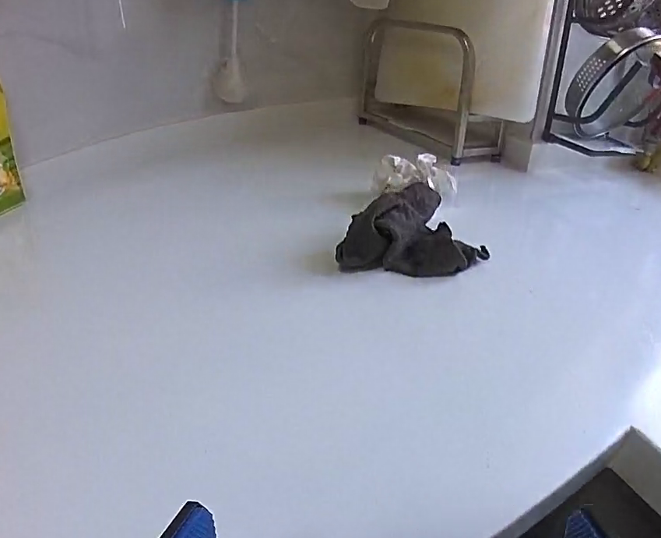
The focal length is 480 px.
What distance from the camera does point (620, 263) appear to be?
37.5 centimetres

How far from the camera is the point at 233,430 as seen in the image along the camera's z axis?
0.714ft

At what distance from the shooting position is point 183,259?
1.180ft

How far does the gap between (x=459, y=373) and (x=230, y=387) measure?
12.5cm

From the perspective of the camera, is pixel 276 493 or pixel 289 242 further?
pixel 289 242

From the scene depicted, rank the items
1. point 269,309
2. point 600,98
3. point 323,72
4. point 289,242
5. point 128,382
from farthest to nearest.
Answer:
point 323,72 → point 600,98 → point 289,242 → point 269,309 → point 128,382

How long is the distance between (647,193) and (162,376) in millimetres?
647

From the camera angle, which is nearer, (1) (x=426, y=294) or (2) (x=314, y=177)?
(1) (x=426, y=294)

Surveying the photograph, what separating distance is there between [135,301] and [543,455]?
0.892ft

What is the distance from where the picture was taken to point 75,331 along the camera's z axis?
0.286 metres

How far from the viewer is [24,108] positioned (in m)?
0.479

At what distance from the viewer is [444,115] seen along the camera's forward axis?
60.6cm

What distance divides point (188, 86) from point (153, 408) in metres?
0.482

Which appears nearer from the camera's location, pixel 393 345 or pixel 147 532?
pixel 147 532

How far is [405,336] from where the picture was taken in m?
0.278

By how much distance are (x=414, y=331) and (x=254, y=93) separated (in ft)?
1.567

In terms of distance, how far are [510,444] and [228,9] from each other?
594 millimetres

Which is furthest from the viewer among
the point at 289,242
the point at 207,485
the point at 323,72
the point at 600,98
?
the point at 323,72

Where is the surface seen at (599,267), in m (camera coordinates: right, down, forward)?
(0.228, -0.011, 0.366)

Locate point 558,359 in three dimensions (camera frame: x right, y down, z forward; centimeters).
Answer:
(13.8, 5.1, 26.2)

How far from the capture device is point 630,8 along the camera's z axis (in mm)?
422

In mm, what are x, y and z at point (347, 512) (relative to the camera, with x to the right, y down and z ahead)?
(6, 100, 179)

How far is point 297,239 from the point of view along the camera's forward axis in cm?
38.3
